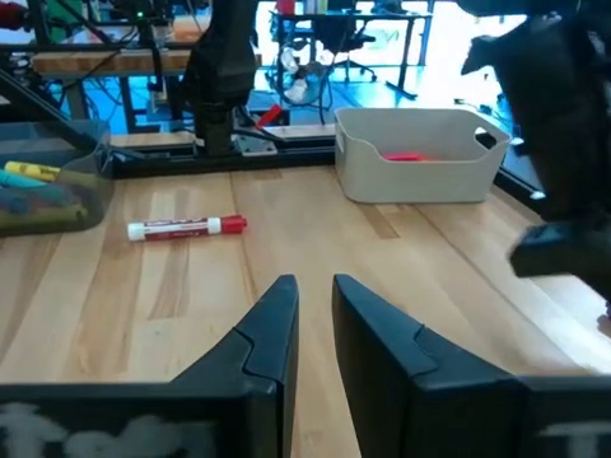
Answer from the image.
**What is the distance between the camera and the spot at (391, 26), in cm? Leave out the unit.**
414.9

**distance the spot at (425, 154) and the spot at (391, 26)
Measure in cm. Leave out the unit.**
406.5

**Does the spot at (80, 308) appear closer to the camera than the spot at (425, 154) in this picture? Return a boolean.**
true

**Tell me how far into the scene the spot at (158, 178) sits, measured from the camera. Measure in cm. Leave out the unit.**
54.8

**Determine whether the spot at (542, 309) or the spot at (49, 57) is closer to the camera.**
spot at (542, 309)

